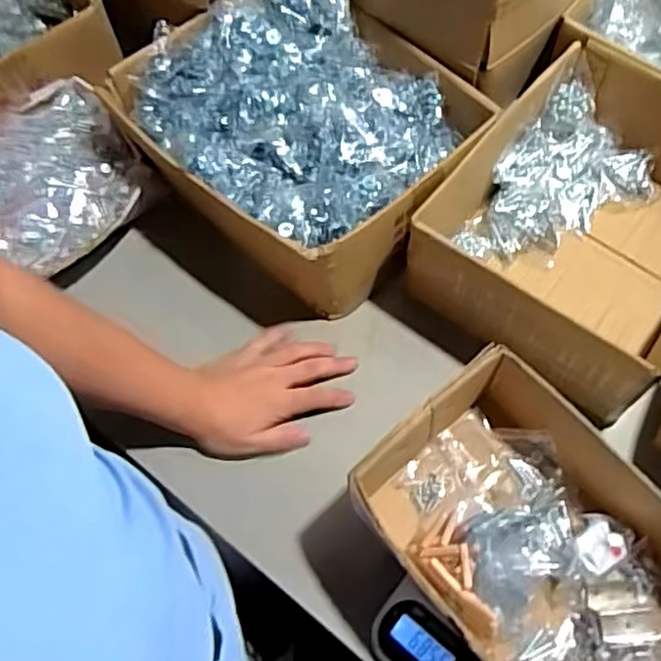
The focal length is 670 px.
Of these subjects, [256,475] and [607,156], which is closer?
[256,475]

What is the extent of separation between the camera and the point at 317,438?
2.098 feet

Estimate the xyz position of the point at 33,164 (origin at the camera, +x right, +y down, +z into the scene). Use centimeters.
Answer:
(-30.5, -17.6, 73.0)

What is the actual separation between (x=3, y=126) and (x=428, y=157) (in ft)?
1.498

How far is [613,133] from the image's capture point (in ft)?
2.410

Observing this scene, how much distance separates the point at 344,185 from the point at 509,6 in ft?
0.787

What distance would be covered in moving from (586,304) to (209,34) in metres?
0.484

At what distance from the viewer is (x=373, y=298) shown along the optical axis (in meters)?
0.696

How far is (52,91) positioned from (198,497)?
0.478 meters

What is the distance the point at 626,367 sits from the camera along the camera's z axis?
0.533m

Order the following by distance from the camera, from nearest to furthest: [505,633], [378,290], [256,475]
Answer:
[505,633], [256,475], [378,290]

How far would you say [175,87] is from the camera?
0.685 meters

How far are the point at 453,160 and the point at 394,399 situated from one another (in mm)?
239

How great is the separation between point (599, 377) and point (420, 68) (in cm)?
37.2

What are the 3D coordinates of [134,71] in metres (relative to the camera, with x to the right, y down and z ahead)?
(-0.195, -0.264, 0.692)

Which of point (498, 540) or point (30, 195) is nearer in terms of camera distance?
point (498, 540)

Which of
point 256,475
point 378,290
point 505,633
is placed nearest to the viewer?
point 505,633

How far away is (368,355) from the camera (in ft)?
2.230

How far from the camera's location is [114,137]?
74.7cm

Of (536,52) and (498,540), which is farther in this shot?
(536,52)

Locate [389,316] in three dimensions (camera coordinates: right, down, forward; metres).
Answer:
(0.064, -0.016, 0.691)

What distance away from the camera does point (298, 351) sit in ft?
2.137

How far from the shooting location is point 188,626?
414 millimetres
